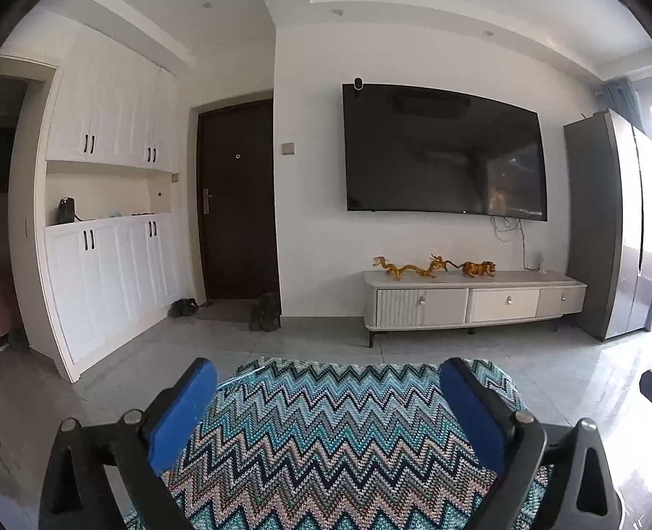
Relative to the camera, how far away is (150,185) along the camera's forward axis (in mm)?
2181

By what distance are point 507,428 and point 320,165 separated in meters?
1.813

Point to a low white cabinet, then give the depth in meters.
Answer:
[473, 299], 1.489 meters

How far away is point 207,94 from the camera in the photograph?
6.710 ft

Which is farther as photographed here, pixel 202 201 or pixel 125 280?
pixel 202 201

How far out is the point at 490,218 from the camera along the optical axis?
167.3cm

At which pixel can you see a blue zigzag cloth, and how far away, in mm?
[332, 446], 343 mm

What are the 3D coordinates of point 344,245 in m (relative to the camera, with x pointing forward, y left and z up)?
(1.788, -0.121, 0.131)

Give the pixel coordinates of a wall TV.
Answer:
[444,154]

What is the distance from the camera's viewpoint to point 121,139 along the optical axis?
4.752ft

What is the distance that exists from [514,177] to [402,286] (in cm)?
121.3

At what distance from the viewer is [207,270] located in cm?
261.2

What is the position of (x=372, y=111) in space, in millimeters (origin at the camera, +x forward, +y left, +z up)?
(1554, -300, 1017)

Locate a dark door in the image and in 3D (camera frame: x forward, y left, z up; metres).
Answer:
(238, 200), at (2.440, 0.835, 0.624)

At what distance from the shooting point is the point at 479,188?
1591mm

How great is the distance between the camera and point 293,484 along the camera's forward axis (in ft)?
0.883

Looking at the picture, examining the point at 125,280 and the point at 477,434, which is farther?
the point at 125,280

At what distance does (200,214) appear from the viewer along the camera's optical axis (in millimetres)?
2507

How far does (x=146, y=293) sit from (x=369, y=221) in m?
1.863

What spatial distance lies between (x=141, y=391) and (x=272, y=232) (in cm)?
173.3

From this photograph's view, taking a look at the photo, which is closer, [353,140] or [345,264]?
[353,140]
